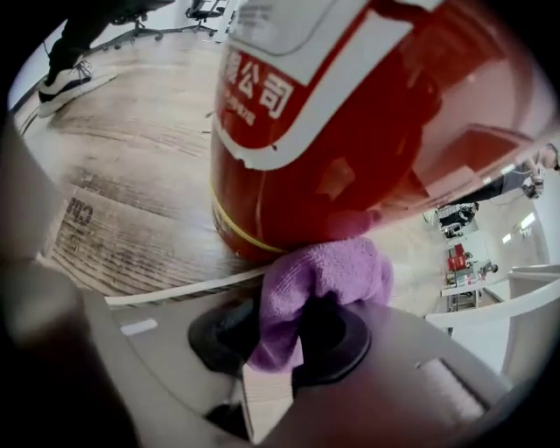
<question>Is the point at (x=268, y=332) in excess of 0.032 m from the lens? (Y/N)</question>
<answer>Y.</answer>
